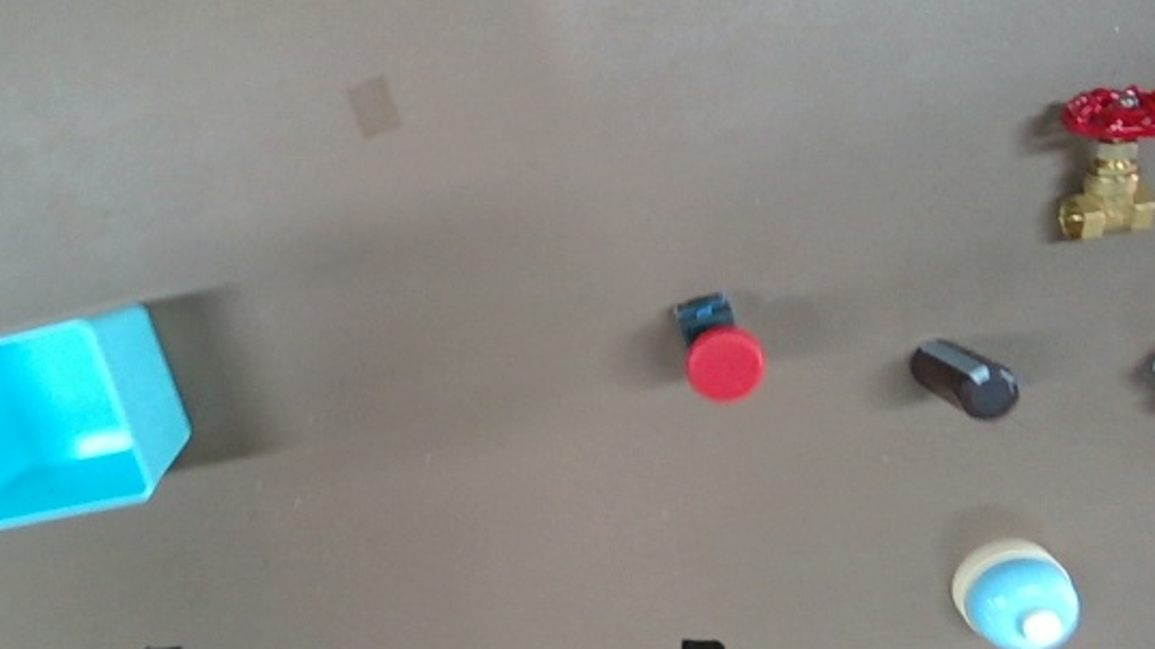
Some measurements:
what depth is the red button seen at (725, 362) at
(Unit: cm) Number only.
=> 41.1
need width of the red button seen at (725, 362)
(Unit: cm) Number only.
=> 3.8
